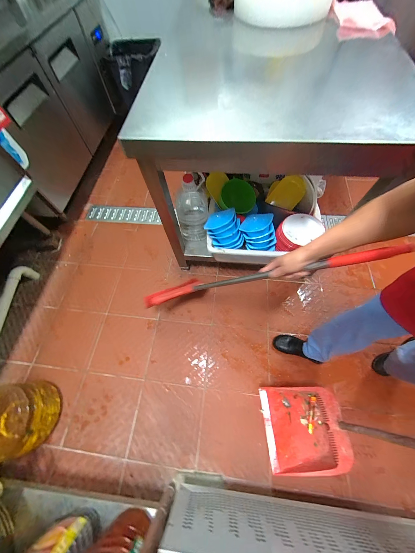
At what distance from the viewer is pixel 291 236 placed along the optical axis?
2.500 ft

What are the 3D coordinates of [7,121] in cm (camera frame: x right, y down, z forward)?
(-70.6, -54.8, 68.5)

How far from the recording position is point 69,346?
95.0cm

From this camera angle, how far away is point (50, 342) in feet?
3.114

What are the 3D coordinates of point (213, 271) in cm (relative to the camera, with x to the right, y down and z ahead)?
(3.3, -3.0, 114.7)

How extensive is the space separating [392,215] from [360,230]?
5.0 centimetres

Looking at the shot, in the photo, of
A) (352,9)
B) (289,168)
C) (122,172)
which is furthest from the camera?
(122,172)

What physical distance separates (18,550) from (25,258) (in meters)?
1.097

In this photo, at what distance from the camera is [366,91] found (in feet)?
3.419

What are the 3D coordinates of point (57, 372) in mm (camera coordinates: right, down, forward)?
(-692, 440, 893)

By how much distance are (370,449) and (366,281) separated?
724mm

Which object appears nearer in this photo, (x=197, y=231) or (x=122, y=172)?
(x=197, y=231)

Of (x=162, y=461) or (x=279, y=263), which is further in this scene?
(x=162, y=461)

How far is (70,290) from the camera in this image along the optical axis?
1056 millimetres

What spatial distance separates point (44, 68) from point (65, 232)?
70.5cm

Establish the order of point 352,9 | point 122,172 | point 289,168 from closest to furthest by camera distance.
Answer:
1. point 289,168
2. point 352,9
3. point 122,172

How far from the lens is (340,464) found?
23.65 inches

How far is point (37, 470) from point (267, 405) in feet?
2.937

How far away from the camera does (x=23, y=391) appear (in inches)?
29.11

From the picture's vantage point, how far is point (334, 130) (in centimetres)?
43.0

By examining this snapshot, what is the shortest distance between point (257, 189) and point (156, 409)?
1.101 meters

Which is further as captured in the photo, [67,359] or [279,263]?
[67,359]

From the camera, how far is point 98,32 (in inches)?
33.26
